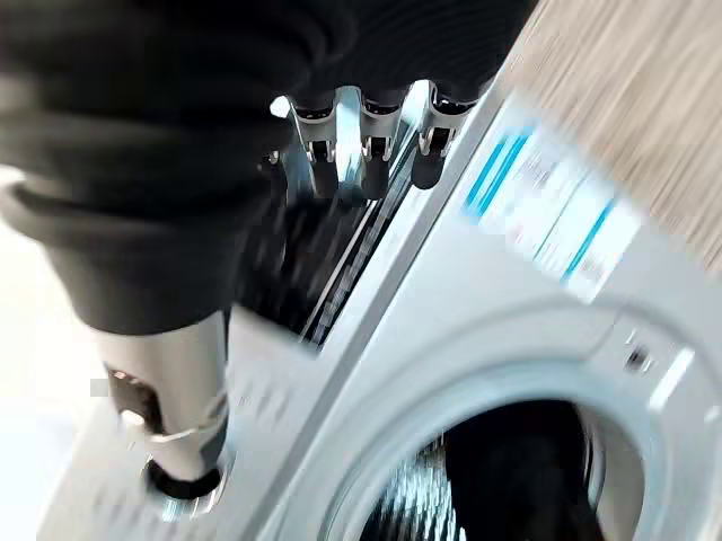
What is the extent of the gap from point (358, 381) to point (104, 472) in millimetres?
195

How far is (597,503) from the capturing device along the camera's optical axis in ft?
1.195

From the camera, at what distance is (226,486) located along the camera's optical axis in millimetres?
272

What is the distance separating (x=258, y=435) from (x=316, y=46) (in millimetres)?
265

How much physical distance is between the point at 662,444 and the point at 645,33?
0.331m

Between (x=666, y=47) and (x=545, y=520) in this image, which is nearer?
(x=666, y=47)

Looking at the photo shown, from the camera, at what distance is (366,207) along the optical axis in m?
0.228

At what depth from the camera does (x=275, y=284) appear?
0.234m

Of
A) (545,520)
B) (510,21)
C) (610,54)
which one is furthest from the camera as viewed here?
(545,520)

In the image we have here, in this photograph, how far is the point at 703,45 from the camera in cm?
23.2

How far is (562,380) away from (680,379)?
0.109m

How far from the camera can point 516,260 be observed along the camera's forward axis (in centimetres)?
25.2

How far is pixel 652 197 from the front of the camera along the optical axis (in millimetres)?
256

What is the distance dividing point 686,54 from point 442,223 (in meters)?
0.200

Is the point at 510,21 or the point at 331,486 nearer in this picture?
the point at 510,21

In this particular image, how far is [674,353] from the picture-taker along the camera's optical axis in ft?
0.954

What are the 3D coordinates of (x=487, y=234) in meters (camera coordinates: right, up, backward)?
(0.100, 0.036, -0.245)

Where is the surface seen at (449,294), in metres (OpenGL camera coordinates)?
(0.076, -0.005, -0.253)

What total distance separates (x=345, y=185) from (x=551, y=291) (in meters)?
0.170

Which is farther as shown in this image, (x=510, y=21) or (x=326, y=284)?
(x=326, y=284)

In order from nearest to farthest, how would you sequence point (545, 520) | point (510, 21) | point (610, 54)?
point (510, 21), point (610, 54), point (545, 520)

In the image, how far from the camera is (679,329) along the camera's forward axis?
28.4 centimetres

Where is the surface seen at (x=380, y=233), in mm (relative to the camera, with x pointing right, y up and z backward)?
(25, 35, -234)
